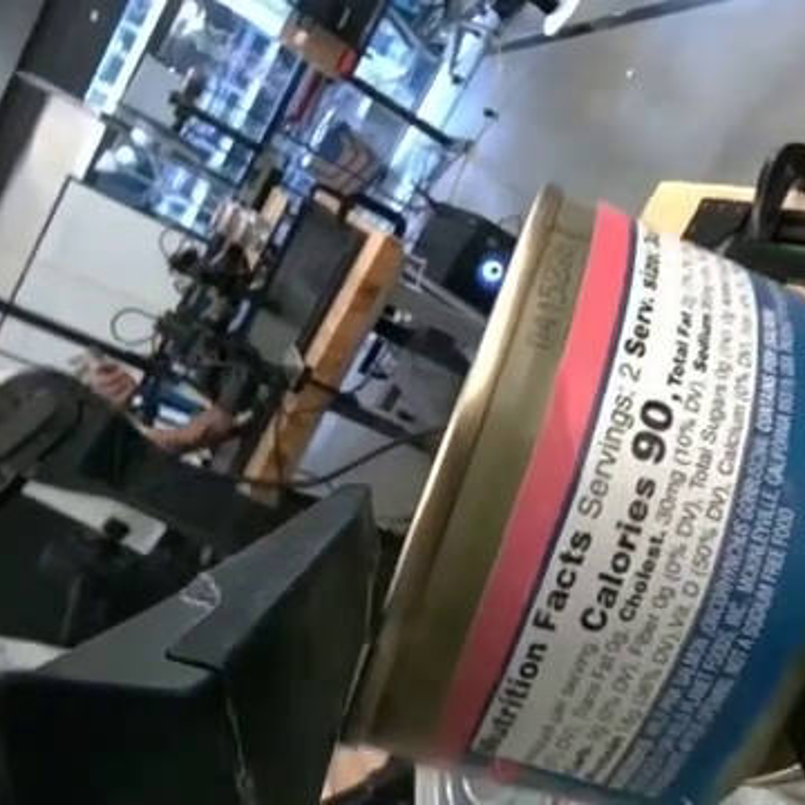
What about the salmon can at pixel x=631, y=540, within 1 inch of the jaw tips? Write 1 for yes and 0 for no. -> 0
